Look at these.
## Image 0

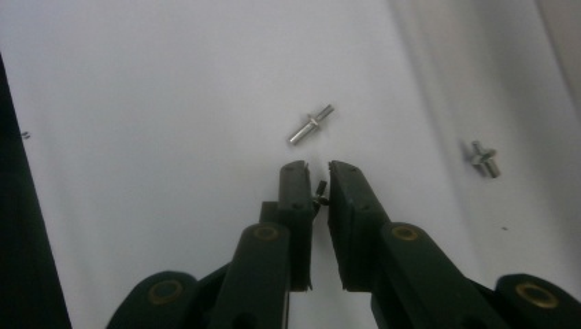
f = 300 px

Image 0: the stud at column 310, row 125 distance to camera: 11.9 cm
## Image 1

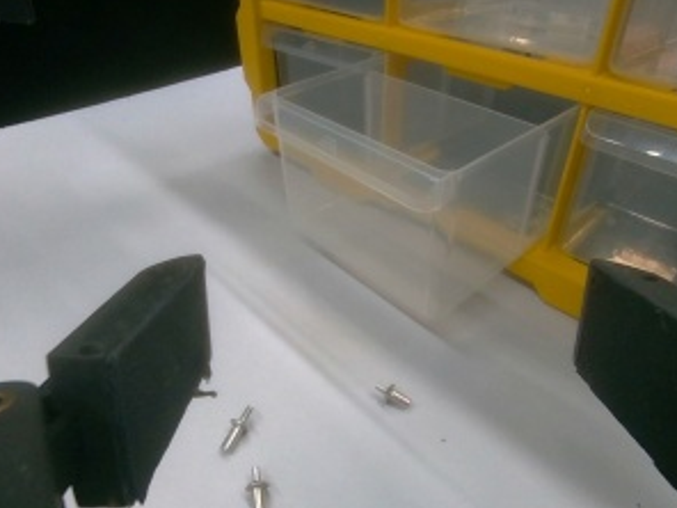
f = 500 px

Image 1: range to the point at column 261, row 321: 26.5 cm
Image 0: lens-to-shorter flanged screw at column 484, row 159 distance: 11.8 cm
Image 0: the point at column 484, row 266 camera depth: 11.9 cm
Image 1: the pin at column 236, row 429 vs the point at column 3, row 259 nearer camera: The pin at column 236, row 429
